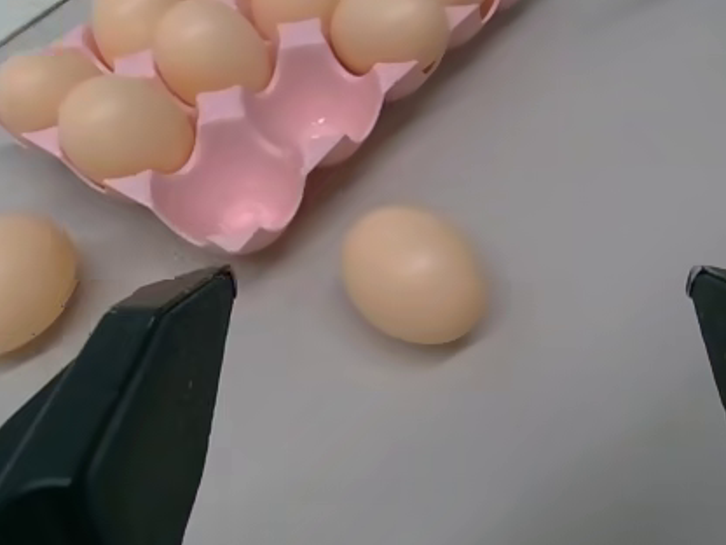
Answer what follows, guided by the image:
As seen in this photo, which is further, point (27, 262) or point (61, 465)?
point (27, 262)

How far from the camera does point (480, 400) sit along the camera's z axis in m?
0.195

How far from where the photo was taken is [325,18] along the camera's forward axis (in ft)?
0.886

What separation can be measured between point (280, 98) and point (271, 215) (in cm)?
5.3

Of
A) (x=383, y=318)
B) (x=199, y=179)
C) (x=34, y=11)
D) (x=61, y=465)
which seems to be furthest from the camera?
(x=34, y=11)

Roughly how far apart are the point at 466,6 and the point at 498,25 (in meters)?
0.052

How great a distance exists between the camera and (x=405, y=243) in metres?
0.194

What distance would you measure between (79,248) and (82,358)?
18.8cm

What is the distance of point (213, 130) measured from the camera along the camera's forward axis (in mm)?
236

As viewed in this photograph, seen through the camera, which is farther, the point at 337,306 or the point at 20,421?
the point at 337,306

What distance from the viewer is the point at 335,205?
25.0 centimetres

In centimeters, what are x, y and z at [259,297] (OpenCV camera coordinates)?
(-3.3, 0.8, 22.5)

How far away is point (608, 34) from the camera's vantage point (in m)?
0.302

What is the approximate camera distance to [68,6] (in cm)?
35.3

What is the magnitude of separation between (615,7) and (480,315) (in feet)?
0.647

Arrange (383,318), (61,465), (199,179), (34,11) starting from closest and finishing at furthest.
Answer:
(61,465), (383,318), (199,179), (34,11)

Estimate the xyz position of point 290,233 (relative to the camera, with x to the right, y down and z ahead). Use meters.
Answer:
(-0.025, -0.014, 0.243)

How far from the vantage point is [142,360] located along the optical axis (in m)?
0.070

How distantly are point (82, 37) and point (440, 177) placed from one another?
0.498 feet

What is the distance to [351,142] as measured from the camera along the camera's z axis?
0.783 ft

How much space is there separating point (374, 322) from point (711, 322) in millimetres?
115

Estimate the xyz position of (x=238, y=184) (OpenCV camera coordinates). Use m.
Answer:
(-0.043, -0.031, 0.241)

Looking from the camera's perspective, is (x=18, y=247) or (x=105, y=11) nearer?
(x=18, y=247)
